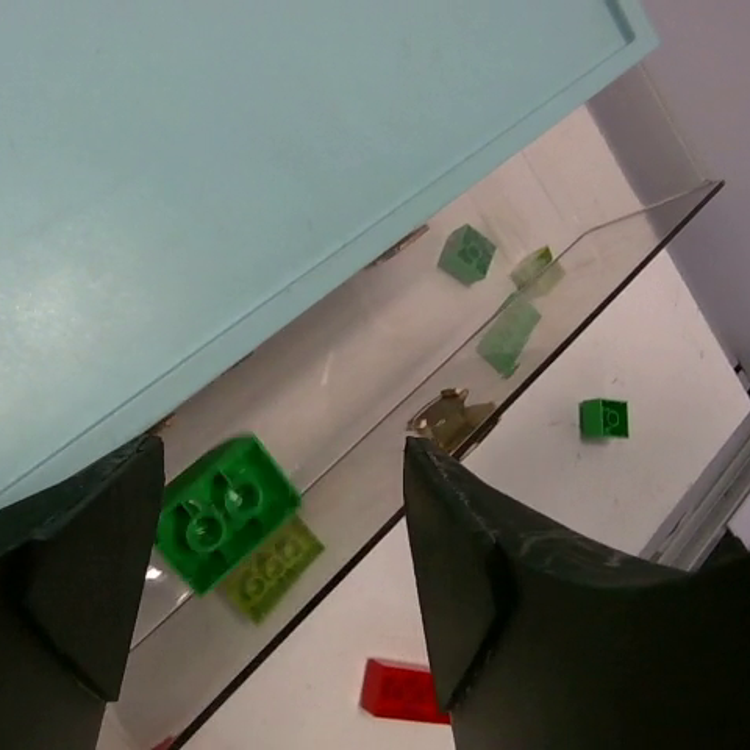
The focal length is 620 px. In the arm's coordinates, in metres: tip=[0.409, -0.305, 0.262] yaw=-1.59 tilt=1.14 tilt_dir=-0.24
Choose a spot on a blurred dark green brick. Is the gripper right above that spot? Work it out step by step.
Blurred dark green brick: pixel (225, 508)
Spot straight below the gripper: (211, 465)
Error right in the picture ≈ 0.006 m
Error up in the picture ≈ -0.014 m
Picture right, in the arm's axes = (cos(yaw), sin(yaw)) = (cos(-1.59), sin(-1.59)) = (-0.019, -1.000)
Picture up, in the arm's axes = (-sin(yaw), cos(yaw)) = (1.000, -0.019)
Move = error right · picture right + error up · picture up = 0.006 · (-0.019, -1.000) + (-0.014) · (1.000, -0.019) = (-0.014, -0.006) m
Goal = tip + move = (0.409, -0.305) + (-0.014, -0.006) = (0.395, -0.311) m
Length of the move = √((-0.014)² + (-0.006)²) = 0.015 m
Lined up (within 0.02 m)? 0.015 < 0.02, so yes
